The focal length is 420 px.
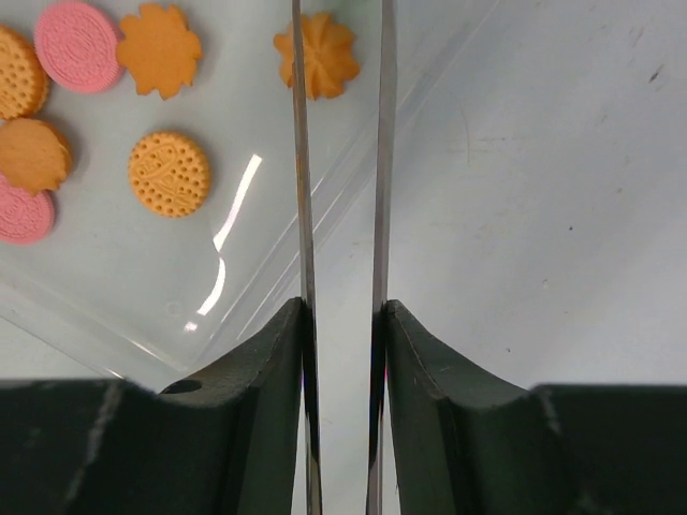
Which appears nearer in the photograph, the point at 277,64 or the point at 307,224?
the point at 277,64

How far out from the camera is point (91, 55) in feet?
0.715

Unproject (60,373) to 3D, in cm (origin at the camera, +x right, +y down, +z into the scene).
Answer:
(-20.5, 8.1, 29.5)

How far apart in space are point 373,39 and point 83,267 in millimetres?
225

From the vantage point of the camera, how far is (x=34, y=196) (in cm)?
23.7

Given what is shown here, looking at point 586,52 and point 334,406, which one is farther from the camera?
point 334,406

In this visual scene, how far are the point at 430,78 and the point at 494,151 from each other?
0.054 m

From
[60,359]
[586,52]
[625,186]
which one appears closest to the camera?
[586,52]

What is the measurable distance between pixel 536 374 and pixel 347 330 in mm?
132

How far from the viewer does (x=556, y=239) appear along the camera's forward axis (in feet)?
0.827

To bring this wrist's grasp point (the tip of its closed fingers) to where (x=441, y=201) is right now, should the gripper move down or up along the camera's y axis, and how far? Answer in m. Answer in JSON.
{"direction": "up", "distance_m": 0.052}

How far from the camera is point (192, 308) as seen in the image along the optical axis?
0.900ft

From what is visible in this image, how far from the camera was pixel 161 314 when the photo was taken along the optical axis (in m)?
0.276

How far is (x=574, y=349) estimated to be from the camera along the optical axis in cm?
27.6

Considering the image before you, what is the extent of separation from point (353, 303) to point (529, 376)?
0.131 metres

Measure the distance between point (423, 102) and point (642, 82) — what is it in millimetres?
117

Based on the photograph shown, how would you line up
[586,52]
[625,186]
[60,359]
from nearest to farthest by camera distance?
1. [586,52]
2. [625,186]
3. [60,359]

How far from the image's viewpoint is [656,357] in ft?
0.908

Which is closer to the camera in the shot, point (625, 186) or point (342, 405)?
point (625, 186)

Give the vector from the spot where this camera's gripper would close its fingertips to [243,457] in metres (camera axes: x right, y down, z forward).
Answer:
(-0.012, 0.008, -0.097)

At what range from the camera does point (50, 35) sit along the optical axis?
0.216 meters

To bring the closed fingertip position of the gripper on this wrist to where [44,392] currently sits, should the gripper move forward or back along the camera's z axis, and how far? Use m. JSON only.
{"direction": "back", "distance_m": 0.115}

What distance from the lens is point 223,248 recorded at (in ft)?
0.853

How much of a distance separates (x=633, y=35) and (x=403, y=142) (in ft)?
0.423

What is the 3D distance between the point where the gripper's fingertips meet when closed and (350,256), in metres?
0.112

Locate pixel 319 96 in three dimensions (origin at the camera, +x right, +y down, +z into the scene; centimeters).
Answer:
(-1.6, -8.9, 22.5)

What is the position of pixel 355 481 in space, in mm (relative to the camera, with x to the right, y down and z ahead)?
(6, 169, 319)
